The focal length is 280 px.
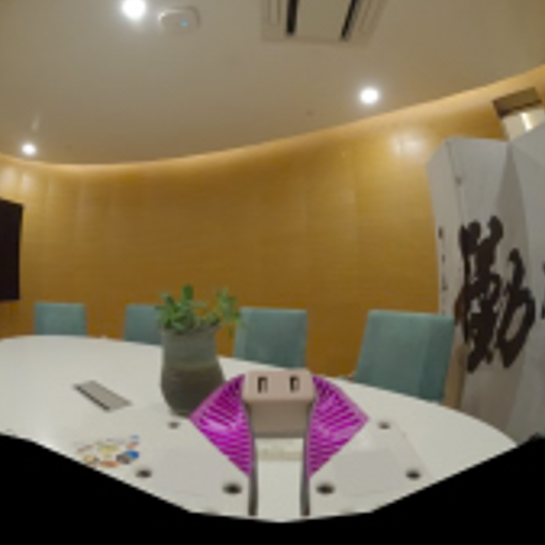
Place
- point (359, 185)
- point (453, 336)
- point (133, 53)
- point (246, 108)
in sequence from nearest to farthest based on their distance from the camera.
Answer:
1. point (453, 336)
2. point (133, 53)
3. point (246, 108)
4. point (359, 185)

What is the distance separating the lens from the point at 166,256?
3.25 meters

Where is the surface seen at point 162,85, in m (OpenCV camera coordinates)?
(-0.845, -1.407, 1.666)

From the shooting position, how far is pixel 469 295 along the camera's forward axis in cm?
108.7

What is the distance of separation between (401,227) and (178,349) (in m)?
2.23

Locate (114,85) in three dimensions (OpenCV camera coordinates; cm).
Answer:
(-120.7, -139.3, 150.1)

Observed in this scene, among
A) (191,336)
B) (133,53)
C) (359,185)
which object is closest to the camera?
(191,336)

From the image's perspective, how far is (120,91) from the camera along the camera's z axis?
161.0 centimetres

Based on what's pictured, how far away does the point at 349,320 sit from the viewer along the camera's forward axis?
2639mm

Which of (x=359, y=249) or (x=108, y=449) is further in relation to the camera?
(x=359, y=249)

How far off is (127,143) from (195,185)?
1.03 m

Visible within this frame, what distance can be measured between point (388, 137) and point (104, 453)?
2995 millimetres

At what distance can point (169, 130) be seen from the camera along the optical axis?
94.74 inches

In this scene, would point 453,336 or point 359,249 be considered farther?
point 359,249

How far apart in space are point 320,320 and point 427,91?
7.913 ft

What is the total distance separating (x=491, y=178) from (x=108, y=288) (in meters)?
3.79

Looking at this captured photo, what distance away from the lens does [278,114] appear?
7.572ft

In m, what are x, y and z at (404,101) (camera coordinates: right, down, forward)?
(1.160, -1.510, 1.952)

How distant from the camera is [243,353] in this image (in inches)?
69.30

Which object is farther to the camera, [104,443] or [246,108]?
[246,108]

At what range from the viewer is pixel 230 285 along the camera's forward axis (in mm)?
3184

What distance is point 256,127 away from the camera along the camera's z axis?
2.54 metres

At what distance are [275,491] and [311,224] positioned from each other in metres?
2.61
